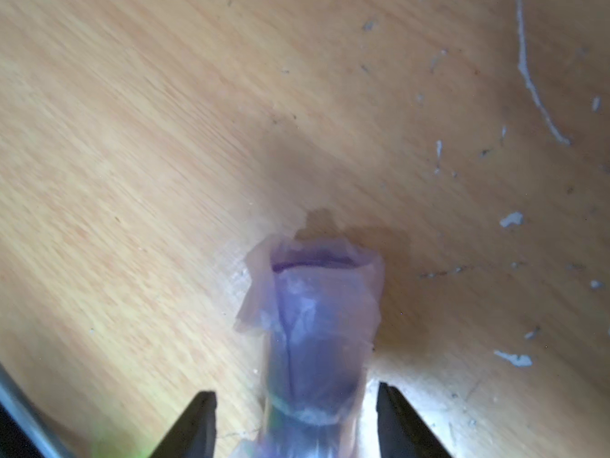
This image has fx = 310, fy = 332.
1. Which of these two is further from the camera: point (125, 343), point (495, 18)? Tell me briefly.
It would be point (125, 343).
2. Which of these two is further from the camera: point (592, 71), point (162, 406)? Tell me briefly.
It would be point (162, 406).
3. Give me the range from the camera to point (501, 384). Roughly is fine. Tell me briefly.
11 cm or so.
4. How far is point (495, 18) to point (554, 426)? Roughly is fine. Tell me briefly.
About 13 cm, straight-line.
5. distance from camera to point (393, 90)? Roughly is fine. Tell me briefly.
Roughly 11 cm from the viewpoint.
